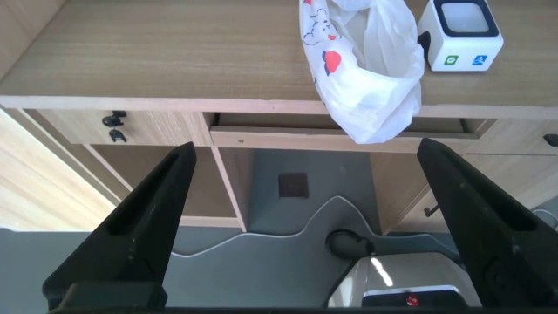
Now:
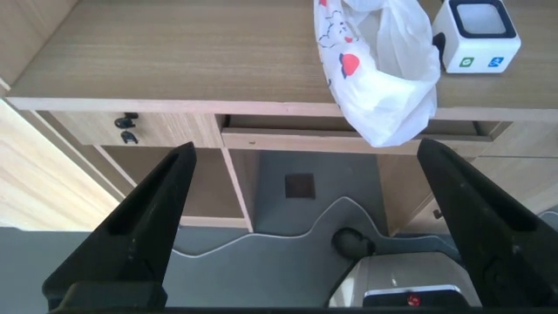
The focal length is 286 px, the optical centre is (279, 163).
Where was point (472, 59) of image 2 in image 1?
[456, 57]
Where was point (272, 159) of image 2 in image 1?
[265, 158]
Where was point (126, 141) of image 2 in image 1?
[115, 140]
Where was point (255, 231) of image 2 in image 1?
[248, 230]
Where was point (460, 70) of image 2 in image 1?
[445, 68]
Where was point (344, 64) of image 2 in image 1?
[327, 62]
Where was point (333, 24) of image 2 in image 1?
[317, 22]
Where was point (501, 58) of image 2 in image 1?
[485, 57]
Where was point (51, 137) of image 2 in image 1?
[40, 136]
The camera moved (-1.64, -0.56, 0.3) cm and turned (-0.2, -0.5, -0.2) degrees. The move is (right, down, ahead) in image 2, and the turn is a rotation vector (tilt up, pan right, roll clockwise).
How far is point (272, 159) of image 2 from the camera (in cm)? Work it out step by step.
Match in image 1: (265, 158)
Lens distortion: small
With the camera's turn undone = (265, 158) rotated by (0.2, 0.5, 0.2) degrees = (268, 157)
Disparity in x = 268 - 272 = -4 px, too small to triangulate
Depth ≈ 120.9 cm
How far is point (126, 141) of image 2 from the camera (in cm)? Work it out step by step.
Match in image 1: (115, 140)
Lens distortion: small
With the camera's turn undone = (115, 140) rotated by (0.2, 0.5, 0.2) degrees = (118, 139)
Disparity in x = 118 - 126 = -8 px, too small to triangulate
Depth ≈ 53.2 cm
